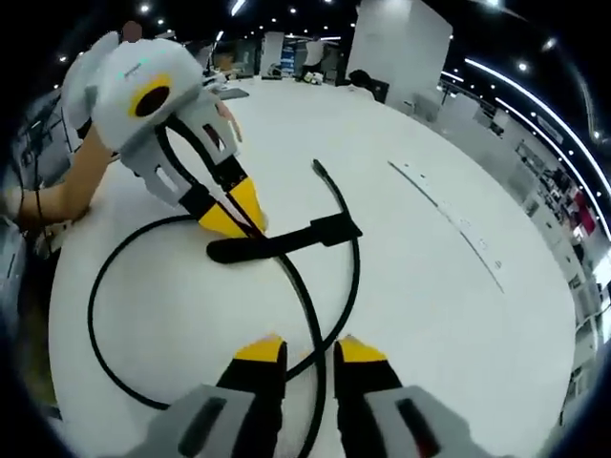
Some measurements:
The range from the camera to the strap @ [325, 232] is 0.191 m.
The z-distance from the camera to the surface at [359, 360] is 0.078 m.
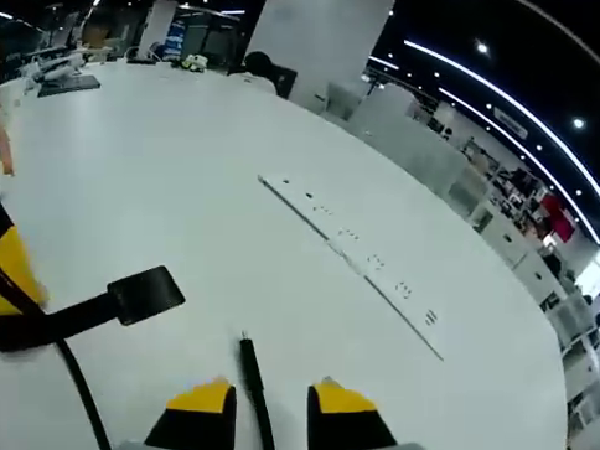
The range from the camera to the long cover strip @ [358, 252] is 0.273 m.
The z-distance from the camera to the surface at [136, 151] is 0.272 m.
